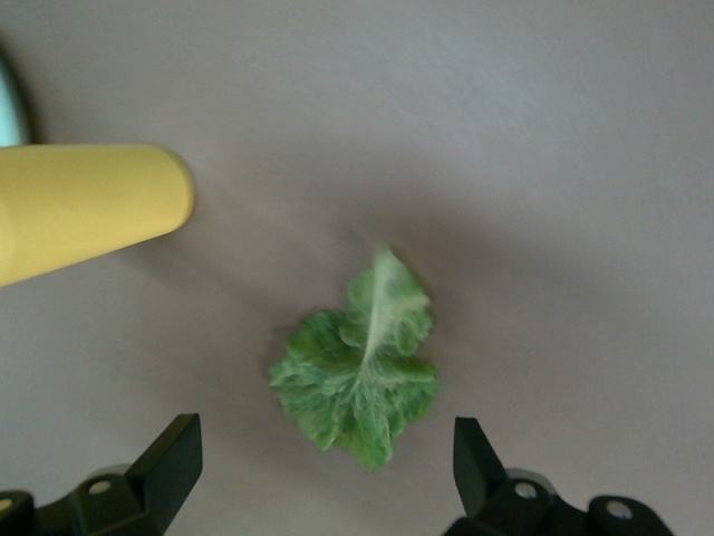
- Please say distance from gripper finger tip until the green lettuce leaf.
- roughly 5.5 in
